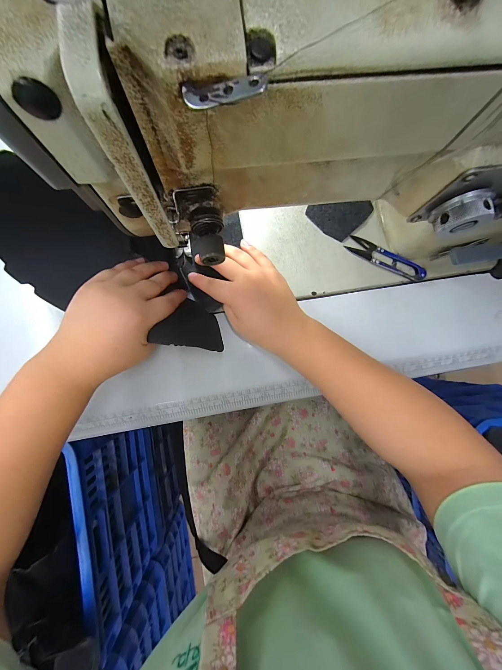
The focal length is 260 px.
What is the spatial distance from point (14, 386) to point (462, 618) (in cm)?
35.1

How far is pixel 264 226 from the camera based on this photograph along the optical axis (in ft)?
1.057

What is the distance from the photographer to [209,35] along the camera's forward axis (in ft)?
0.290

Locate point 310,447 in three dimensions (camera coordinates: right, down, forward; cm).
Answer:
(10.7, 20.0, 45.5)

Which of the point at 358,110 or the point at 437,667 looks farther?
the point at 437,667

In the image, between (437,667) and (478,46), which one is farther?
(437,667)

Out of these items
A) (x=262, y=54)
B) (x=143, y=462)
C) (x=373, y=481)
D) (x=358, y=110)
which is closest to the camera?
(x=262, y=54)

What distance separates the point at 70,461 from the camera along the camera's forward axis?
421 mm

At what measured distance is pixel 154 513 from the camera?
0.683 m

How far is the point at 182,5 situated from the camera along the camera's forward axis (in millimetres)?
87

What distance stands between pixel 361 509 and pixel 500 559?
250mm

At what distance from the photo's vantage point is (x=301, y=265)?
322mm

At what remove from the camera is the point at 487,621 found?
0.155 m

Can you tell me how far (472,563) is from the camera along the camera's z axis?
18.1cm

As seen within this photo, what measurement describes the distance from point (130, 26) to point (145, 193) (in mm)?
50

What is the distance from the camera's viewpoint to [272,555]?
21.7cm

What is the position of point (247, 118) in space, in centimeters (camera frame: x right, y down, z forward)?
(-0.1, -9.4, 11.1)

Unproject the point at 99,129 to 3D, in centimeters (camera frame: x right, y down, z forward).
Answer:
(-5.0, -6.8, 8.4)

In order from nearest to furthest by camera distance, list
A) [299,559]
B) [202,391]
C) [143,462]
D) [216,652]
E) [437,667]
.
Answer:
[437,667]
[216,652]
[299,559]
[202,391]
[143,462]

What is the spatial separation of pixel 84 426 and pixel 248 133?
1.078 ft

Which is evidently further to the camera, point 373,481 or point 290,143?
point 373,481

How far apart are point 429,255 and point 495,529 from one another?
280 mm

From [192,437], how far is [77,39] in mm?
483
